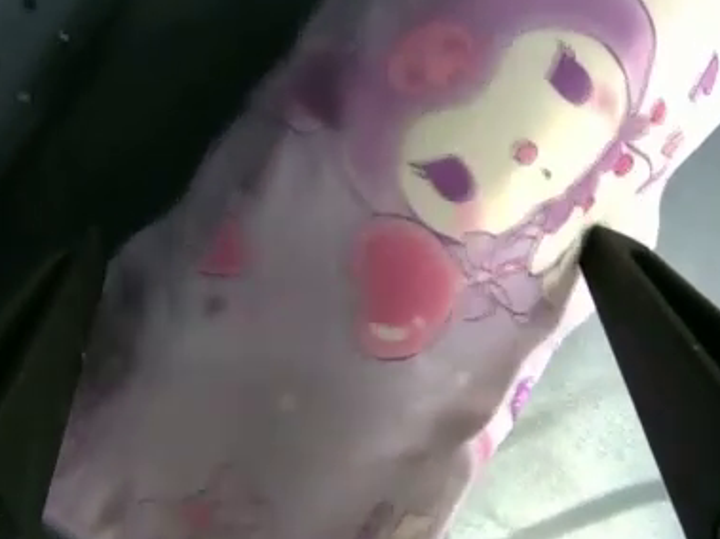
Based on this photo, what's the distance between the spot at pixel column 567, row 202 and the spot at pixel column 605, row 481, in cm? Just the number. 13.0
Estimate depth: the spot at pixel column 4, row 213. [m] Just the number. 0.221
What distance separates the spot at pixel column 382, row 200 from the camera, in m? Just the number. 0.113
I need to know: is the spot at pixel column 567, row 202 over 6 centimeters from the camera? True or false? True.
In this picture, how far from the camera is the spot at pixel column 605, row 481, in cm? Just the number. 21.3
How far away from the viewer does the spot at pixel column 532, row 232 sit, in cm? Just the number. 11.9
